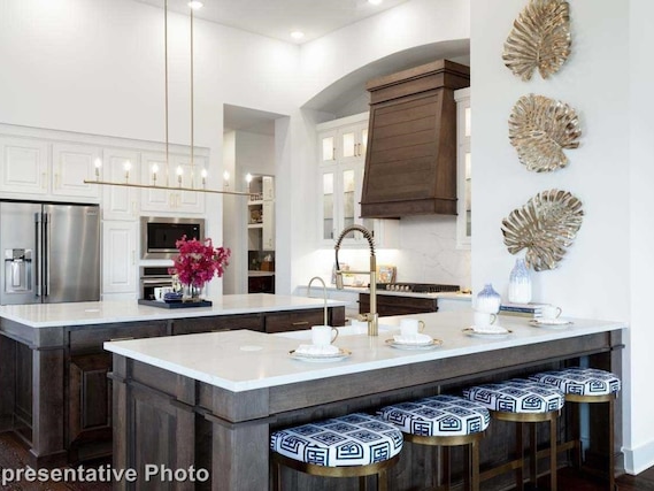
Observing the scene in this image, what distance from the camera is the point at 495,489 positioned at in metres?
3.13

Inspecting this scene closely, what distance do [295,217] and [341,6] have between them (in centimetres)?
241

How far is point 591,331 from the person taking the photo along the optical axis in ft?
10.5

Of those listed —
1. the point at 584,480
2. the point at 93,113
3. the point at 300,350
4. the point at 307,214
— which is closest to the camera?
the point at 300,350

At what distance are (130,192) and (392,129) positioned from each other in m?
2.68

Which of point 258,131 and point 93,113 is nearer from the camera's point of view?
point 93,113

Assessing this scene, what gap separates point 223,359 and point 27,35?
450cm

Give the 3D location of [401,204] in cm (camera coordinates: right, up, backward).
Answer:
(72, 40, -590)

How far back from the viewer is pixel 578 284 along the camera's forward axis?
141 inches

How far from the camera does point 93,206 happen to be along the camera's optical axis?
576cm

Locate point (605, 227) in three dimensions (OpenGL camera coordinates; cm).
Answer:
(156, 10, -344)

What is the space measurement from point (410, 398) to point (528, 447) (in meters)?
0.99

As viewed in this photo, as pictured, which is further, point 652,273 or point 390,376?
point 652,273

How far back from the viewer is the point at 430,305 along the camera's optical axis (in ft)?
17.9

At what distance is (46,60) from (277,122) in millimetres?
2733

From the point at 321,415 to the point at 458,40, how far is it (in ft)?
14.3

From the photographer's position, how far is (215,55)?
6.61 m

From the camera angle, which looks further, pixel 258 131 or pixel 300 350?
pixel 258 131

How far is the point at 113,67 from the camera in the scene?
5.87 meters

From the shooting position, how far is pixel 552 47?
3.64 meters

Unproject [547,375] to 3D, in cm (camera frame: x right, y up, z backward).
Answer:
(113, -66, -313)

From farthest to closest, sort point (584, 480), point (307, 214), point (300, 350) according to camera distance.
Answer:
1. point (307, 214)
2. point (584, 480)
3. point (300, 350)

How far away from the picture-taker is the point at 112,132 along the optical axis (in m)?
5.86
